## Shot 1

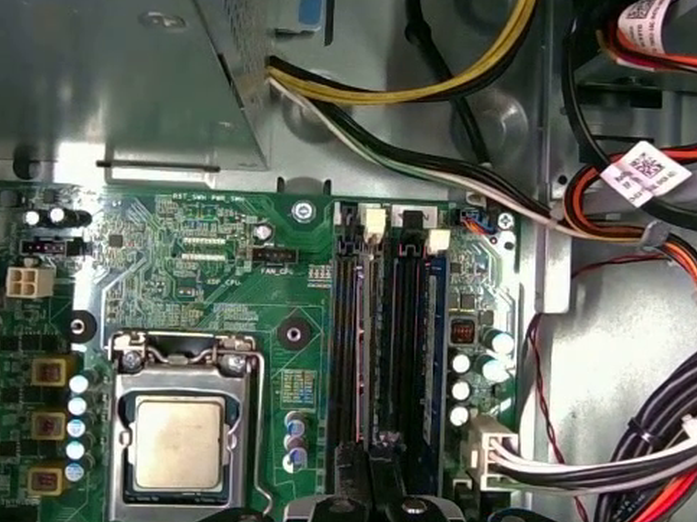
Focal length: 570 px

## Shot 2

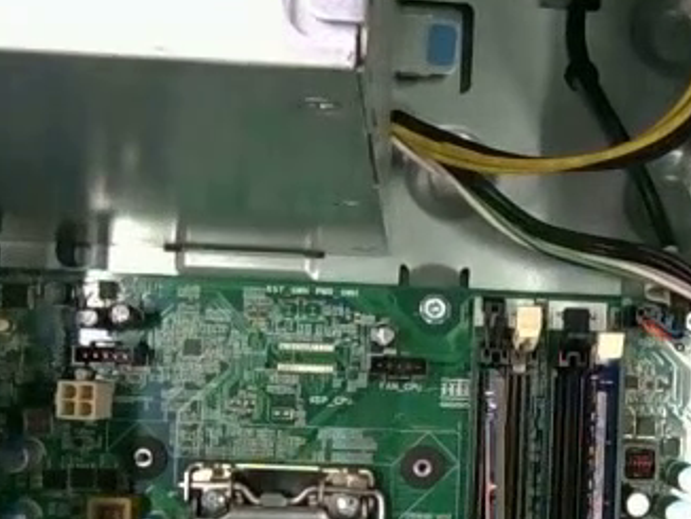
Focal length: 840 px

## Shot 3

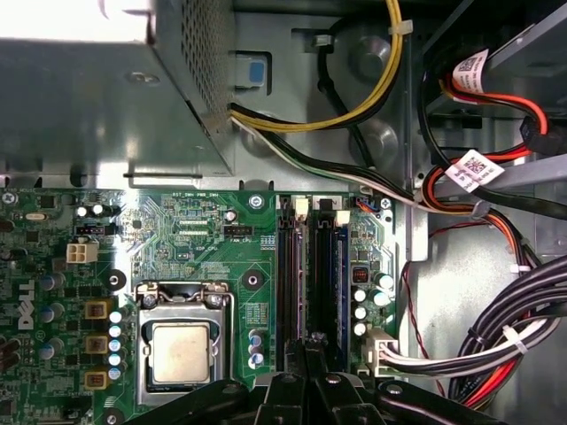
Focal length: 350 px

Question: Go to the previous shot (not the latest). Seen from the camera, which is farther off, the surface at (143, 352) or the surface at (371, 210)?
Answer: surface at (143, 352)

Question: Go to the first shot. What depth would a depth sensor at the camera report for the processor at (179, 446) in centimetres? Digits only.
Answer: 19.4

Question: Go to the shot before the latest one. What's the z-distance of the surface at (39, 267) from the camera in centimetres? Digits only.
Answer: 24.8

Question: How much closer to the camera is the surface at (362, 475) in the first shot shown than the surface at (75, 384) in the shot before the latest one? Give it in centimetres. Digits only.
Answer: 9.4

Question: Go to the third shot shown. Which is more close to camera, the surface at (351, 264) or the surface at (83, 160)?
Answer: surface at (83, 160)

